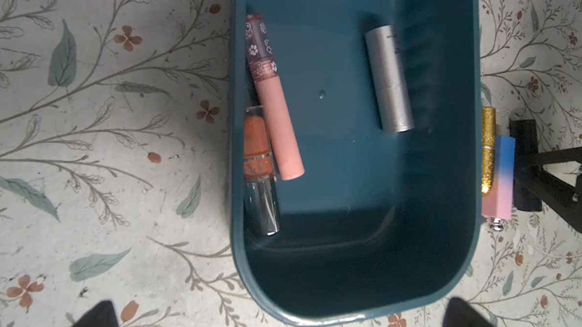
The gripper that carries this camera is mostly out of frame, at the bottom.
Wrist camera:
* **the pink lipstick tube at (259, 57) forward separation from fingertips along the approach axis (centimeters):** 14.2
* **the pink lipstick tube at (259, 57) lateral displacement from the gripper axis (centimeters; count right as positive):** -1.1
